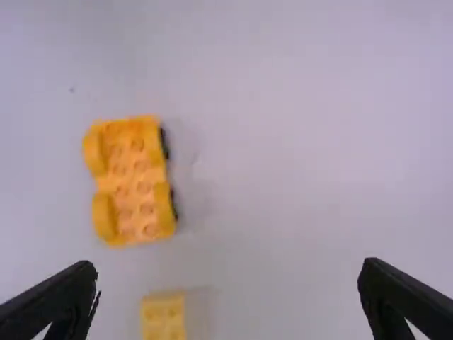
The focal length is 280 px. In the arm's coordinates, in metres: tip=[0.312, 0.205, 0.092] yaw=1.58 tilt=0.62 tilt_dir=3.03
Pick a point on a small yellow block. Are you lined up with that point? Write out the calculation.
Small yellow block: pixel (163, 311)
Going straight down, the gripper lands at: (216, 243)
Offset right in the picture: about -0.037 m
Offset up in the picture: about -0.044 m
Picture right, in the arm's axes = (cos(yaw), sin(yaw)) = (cos(1.58), sin(1.58)) = (-0.009, 1.000)
Picture up, in the arm's axes = (-sin(yaw), cos(yaw)) = (-1.000, -0.009)
Move = offset right * picture right + offset up * picture up = -0.037 * (-0.009, 1.000) + (-0.044) * (-1.000, -0.009) = (0.044, -0.037) m
New position = tip + move = (0.312, 0.205) + (0.044, -0.037) = (0.356, 0.168) m
Distance to move = sqrt(0.044^2 + (-0.037)^2) = 0.057 m
Lined up (within 0.02 m)? 0.057 >= 0.02, so no
